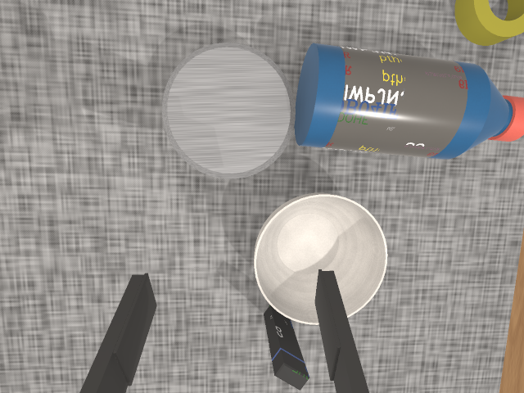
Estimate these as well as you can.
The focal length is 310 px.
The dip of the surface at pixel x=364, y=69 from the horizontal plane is 25°.
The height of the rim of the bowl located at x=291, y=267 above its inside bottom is 0.04 metres.
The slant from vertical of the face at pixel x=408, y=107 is 81°.
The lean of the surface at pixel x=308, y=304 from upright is 21°.
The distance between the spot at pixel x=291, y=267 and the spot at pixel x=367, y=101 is 0.13 metres.
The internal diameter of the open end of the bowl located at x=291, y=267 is 0.09 metres.
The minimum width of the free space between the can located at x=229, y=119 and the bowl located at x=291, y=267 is 0.03 metres.
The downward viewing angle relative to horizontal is 80°.
